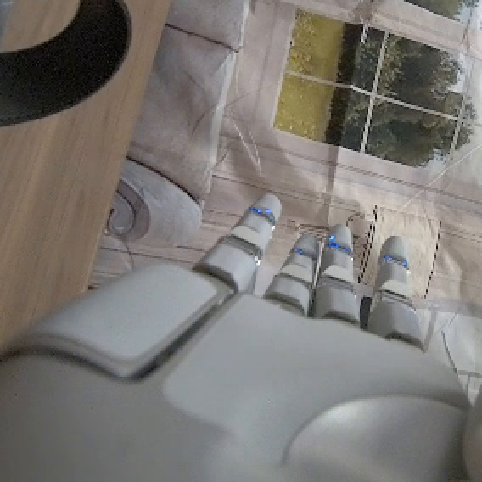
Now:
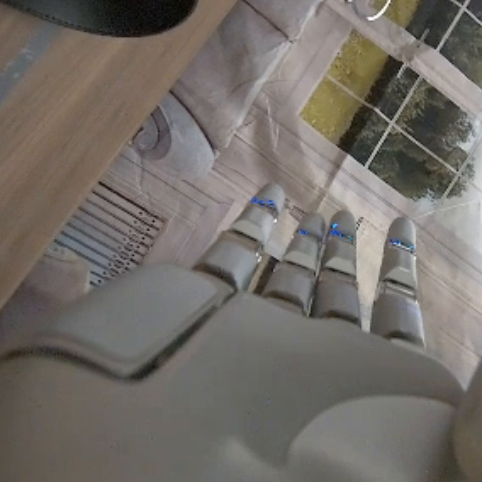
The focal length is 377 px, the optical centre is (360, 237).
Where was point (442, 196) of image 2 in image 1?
[450, 150]
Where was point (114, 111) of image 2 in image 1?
[76, 205]
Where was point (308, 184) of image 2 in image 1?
[308, 195]
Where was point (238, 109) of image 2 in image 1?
[207, 147]
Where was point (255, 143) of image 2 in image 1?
[238, 175]
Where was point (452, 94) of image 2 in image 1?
[425, 37]
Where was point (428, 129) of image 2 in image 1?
[414, 86]
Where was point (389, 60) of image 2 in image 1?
[347, 28]
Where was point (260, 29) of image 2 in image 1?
[199, 50]
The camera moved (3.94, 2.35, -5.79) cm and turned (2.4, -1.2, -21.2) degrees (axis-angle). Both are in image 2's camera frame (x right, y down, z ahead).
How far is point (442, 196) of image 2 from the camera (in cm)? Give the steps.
Same point in image 1: (450, 150)
Lens distortion: small, but non-square pixels can throw off triangulation
Estimated depth ≈ 60.6 cm
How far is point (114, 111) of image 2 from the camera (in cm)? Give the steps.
Same point in image 1: (76, 205)
Lens distortion: small, but non-square pixels can throw off triangulation
Estimated depth ≈ 41.4 cm
